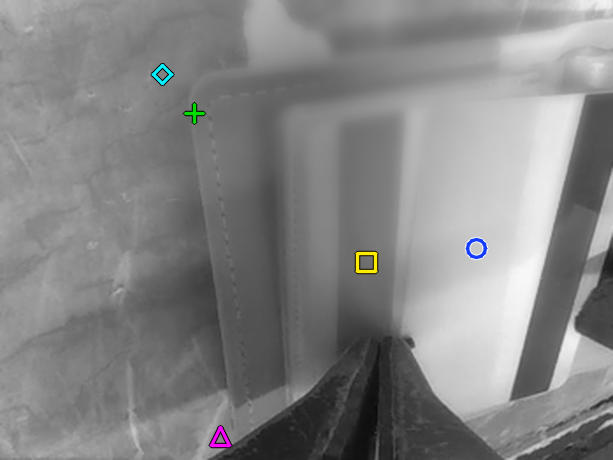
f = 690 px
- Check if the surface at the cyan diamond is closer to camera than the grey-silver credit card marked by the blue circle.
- Yes
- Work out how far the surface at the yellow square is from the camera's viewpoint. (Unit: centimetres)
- ~13.9 centimeters
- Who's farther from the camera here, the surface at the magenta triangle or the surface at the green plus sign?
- The surface at the magenta triangle
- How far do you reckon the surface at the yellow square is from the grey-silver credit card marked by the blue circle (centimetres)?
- ~2.5 centimeters
